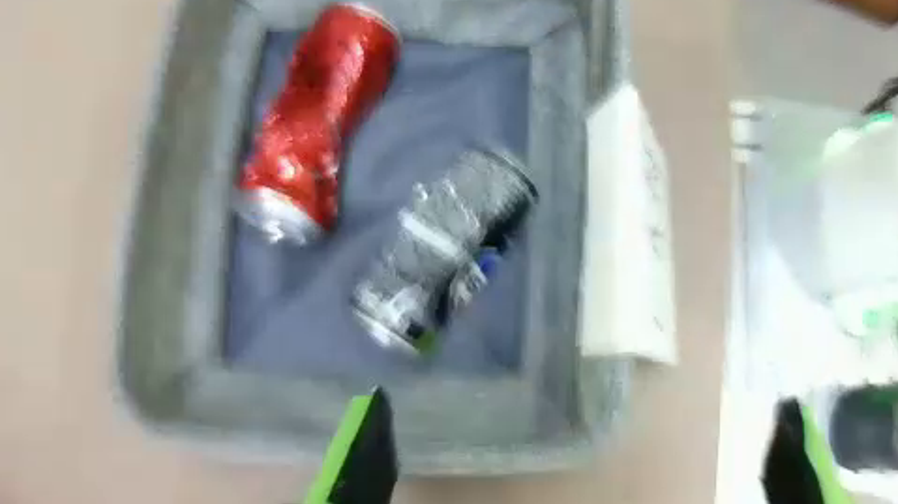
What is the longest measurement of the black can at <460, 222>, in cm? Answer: 11.1 centimeters.
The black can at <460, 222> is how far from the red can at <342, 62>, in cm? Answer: 10.7 centimeters.
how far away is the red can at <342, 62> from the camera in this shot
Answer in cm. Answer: 33.9 centimeters.
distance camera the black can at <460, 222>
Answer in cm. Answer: 33.2 centimeters.
